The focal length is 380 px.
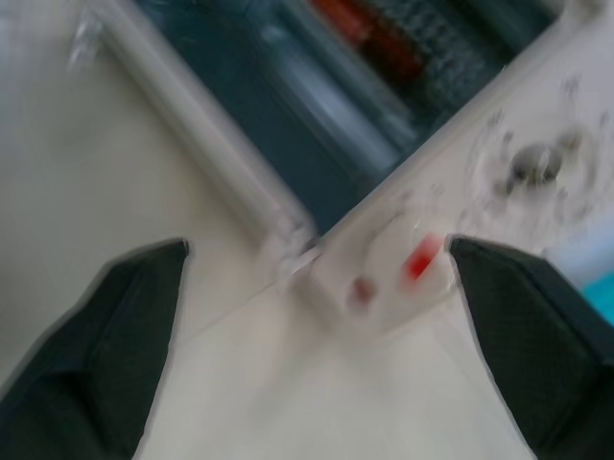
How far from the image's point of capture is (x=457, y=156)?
0.528 ft

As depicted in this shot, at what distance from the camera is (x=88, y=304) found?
0.065m

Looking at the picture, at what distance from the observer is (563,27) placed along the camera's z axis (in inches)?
5.15

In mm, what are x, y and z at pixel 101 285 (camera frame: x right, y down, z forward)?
(-38, 11, 71)

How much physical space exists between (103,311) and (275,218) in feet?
0.431

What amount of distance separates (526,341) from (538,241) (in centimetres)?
11.2

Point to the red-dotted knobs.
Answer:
[417, 260]

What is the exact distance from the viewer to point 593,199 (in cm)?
15.1

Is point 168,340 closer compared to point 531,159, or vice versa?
point 168,340

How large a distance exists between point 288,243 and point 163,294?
112 mm

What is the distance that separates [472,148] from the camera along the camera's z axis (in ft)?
0.518

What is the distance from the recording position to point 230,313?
225mm

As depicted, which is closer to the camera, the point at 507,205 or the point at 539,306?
the point at 539,306

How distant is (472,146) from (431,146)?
1.7cm

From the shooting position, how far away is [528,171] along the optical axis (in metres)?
0.156

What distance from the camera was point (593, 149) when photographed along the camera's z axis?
142mm

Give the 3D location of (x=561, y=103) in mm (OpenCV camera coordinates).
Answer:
(99, -49, 143)

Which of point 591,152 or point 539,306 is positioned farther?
point 591,152
